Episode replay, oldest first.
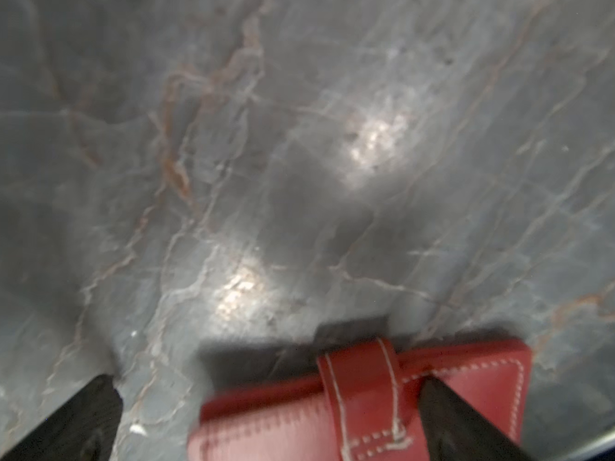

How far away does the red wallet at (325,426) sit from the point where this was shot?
Around 10.0 cm.
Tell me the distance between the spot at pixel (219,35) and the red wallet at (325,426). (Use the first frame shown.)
My estimate is 10.4 cm.
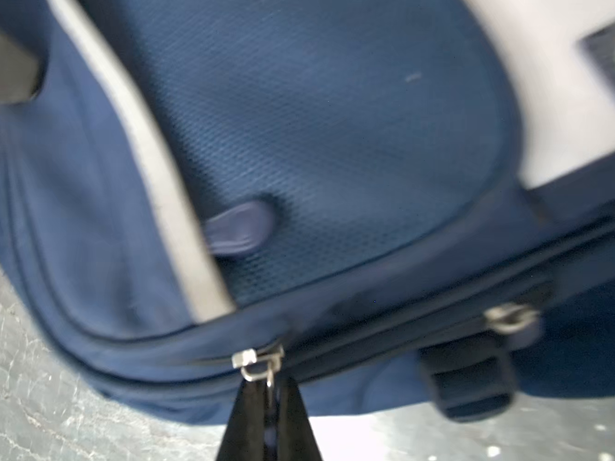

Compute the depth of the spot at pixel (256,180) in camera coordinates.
Maybe 8.1 cm.
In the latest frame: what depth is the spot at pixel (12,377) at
Around 25.2 cm.
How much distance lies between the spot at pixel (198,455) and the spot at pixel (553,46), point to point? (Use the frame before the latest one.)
roughly 13.0 cm
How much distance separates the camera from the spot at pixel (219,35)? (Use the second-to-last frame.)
It's roughly 5.7 cm from the lens.
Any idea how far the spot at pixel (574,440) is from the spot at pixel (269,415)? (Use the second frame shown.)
Around 19.6 cm.
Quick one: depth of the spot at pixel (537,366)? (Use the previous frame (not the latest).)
The camera is 12.1 cm from the spot at pixel (537,366).
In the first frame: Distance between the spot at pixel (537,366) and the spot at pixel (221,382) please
11.0 cm
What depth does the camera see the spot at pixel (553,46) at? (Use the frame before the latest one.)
Estimated at 6.9 cm.
